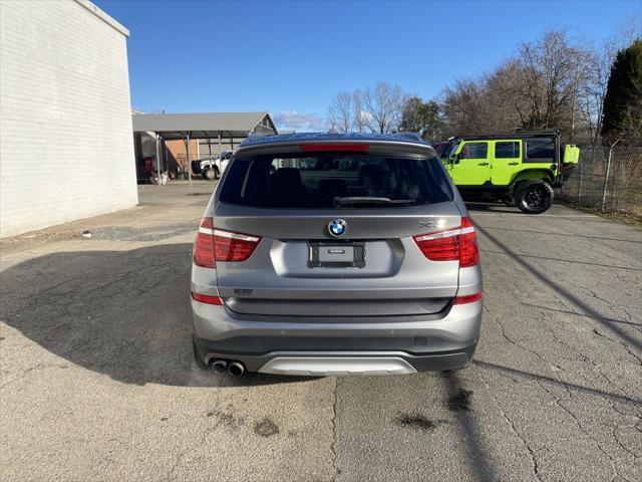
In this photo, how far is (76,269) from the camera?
22.7ft

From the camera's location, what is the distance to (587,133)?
28.3 m

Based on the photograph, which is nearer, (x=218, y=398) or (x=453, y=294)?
(x=453, y=294)

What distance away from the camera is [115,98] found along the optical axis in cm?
1504

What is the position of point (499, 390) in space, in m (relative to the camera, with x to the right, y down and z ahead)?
(1.27, 1.07, 3.38)

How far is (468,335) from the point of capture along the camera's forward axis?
2824mm

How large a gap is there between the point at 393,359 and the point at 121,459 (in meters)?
1.63

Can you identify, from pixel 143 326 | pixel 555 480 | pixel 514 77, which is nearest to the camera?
pixel 555 480

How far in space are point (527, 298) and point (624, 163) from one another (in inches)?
381

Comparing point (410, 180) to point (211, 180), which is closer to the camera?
point (410, 180)

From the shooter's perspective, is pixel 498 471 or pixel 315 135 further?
pixel 315 135

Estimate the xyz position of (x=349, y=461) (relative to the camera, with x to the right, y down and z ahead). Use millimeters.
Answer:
(159, 1227, 2631)

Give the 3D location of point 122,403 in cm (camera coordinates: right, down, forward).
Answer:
(-137, 112, 325)

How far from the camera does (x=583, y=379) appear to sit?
3525 mm

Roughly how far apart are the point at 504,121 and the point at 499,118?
57cm

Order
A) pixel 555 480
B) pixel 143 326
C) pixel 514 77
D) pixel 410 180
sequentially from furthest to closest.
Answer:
pixel 514 77 > pixel 143 326 > pixel 410 180 > pixel 555 480

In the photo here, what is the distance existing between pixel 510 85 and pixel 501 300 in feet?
85.5

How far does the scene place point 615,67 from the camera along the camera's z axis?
25.1 m

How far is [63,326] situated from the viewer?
4672 mm

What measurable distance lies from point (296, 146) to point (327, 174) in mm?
277

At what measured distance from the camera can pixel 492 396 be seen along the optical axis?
3295 mm

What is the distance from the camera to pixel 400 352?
2.73m

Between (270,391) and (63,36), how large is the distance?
1245 cm
